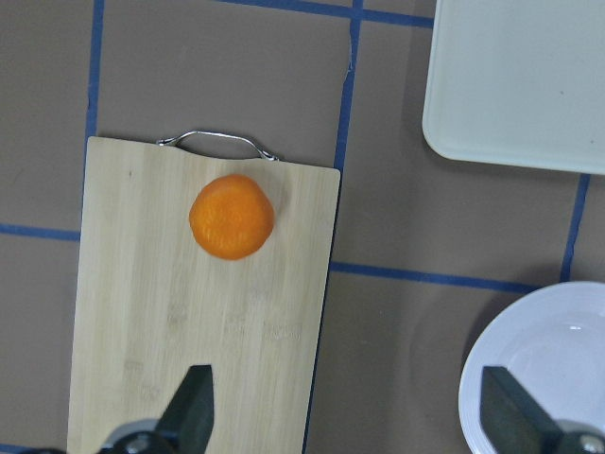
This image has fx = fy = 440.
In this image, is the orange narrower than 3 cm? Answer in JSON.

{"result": false}

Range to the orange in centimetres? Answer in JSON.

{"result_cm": 35.6}

